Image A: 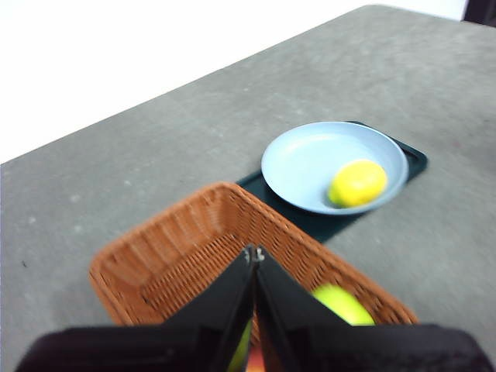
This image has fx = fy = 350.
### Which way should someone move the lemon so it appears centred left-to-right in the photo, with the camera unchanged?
left

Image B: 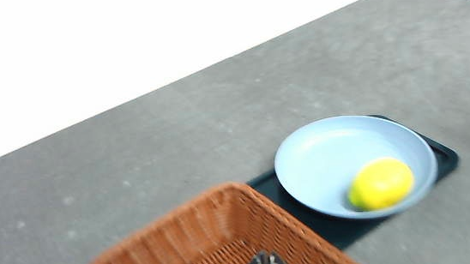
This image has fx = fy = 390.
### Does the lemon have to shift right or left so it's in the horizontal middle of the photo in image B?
left

